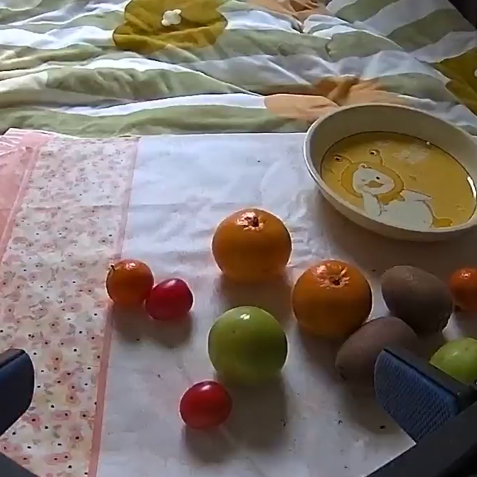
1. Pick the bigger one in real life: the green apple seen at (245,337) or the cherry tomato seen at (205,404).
The green apple.
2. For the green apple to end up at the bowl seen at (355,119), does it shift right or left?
Right.
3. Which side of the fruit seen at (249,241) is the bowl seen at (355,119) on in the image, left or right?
Right.
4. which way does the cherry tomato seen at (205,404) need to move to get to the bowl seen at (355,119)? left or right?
Right.
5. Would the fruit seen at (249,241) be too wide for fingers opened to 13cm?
No.
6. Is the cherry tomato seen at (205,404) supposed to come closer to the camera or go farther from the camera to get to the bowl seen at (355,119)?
Farther.
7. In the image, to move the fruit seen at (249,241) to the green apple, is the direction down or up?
Down.
